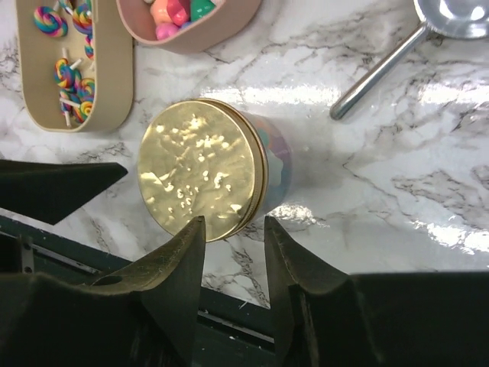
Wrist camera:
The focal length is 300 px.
(1) Can you confirm the jaws are lined up with the gold lid @ (x=201, y=160) to within 50mm?
Solution: yep
(2) nearest to the jaws — the tan tray @ (x=40, y=50) or the metal spoon @ (x=462, y=19)?
Solution: the metal spoon
(3) Report the distance the gold lid @ (x=201, y=160) lies ahead of the fingertips along the gripper's heading.
Solution: roughly 39mm
